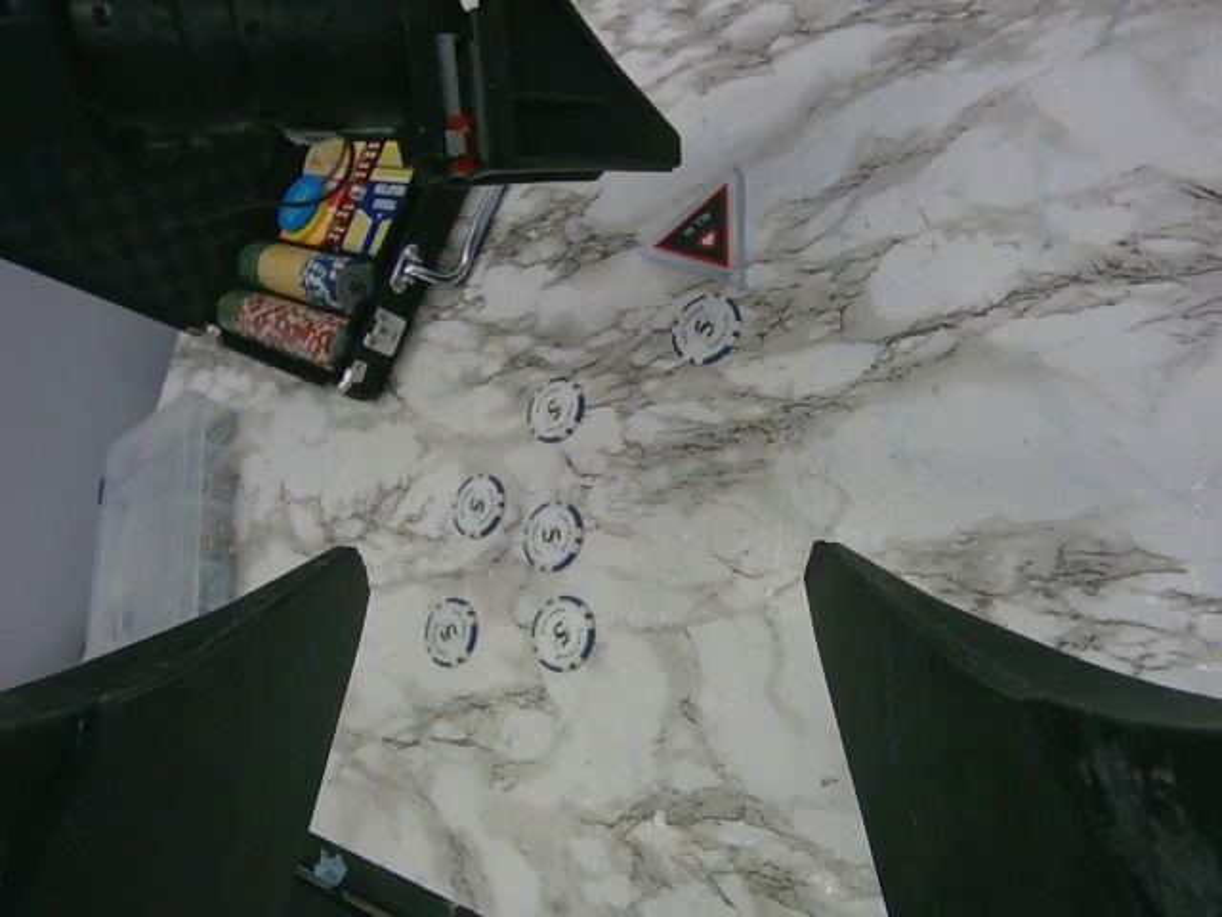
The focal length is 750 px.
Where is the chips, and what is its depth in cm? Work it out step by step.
Pixel: (556, 537)
Edges: (553, 501), (553, 572)
Size in the image = 572 - 501 = 71 px
Real size ≈ 4.0 cm
Depth = focal length · real size / size in the image = 750 · 4.0 / 71 = 42.3 cm
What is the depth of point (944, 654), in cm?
8.8
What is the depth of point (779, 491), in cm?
35.5
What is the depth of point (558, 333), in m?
0.46
